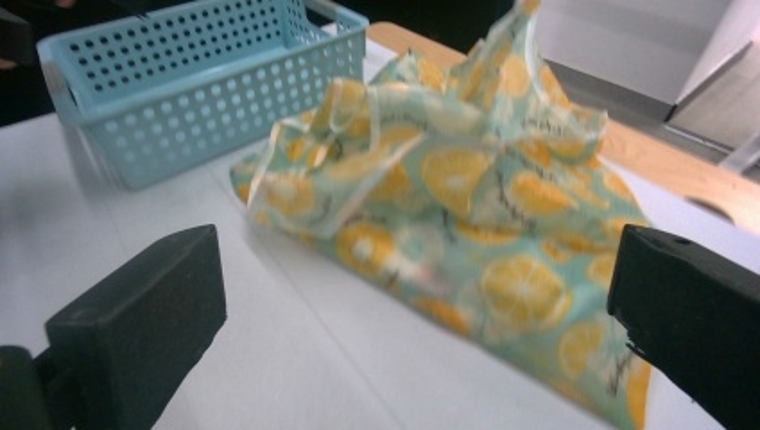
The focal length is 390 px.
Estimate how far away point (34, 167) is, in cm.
39.3
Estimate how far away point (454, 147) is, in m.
0.259
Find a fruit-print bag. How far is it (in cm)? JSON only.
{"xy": [436, 178], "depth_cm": 26.6}
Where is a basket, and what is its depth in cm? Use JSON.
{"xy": [178, 61], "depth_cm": 49.2}
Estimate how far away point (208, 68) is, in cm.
51.8
